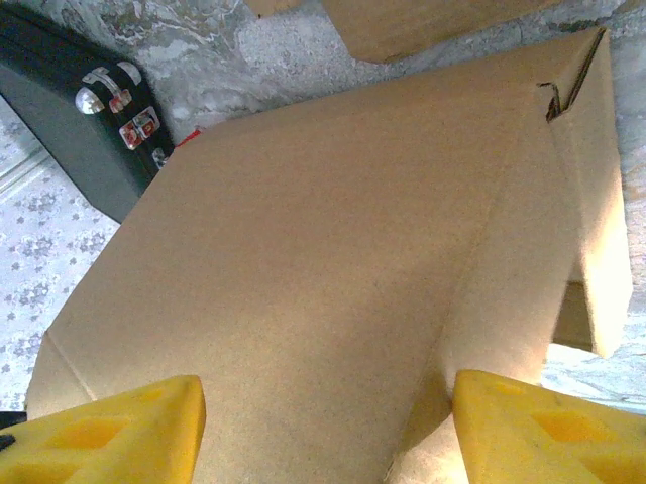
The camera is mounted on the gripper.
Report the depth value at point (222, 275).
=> Along the camera's viewing axis, point (222, 275) is 16.6 cm out.
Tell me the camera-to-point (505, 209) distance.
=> The distance between the lens and point (505, 209) is 11.6 cm.
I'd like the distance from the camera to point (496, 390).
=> Seen from the camera, point (496, 390) lies at a depth of 7.9 cm.
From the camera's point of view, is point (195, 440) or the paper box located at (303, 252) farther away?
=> Between the paper box located at (303, 252) and point (195, 440), the greater distance from the camera belongs to the paper box located at (303, 252).
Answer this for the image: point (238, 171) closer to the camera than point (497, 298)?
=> no
